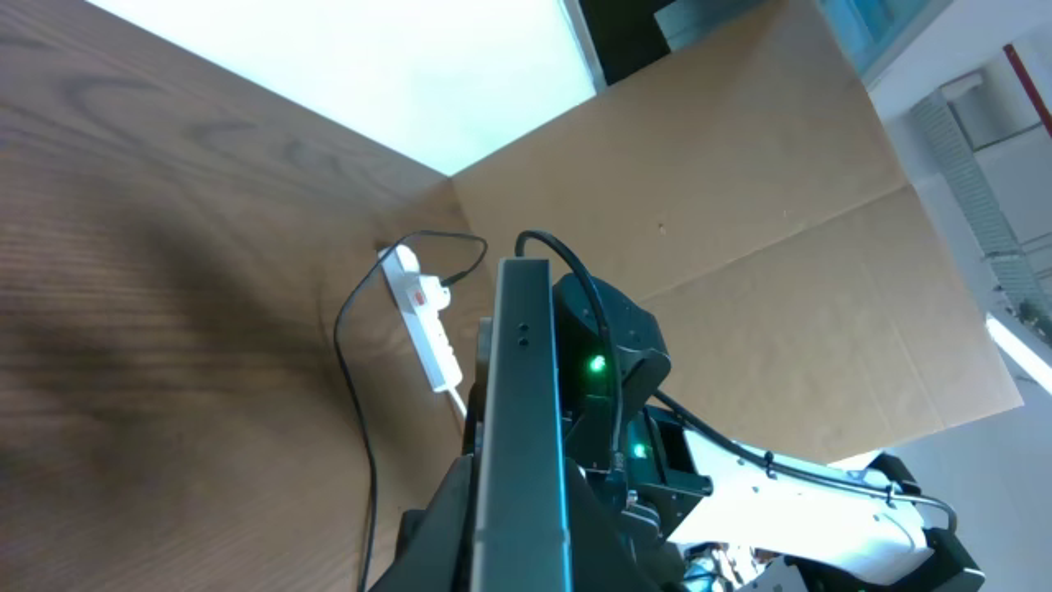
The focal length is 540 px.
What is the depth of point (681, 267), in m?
1.010
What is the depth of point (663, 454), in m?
0.315
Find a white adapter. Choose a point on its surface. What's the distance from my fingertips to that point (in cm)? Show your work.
Where the fingertips would meet: at (525, 485), depth ≈ 9.5 cm
White adapter: at (421, 295), depth ≈ 70.0 cm
Ahead = object depth - fingertip depth = 70.0 - 9.5 = 60.5 cm
Right of the fingertips ≈ -14.2 cm
Down from the fingertips ≈ -3.6 cm
Total distance = √(ahead² + right² + down²) = √(60.5² + (-14.2)² + (-3.6)²) = 62.2 cm
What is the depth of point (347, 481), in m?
0.493
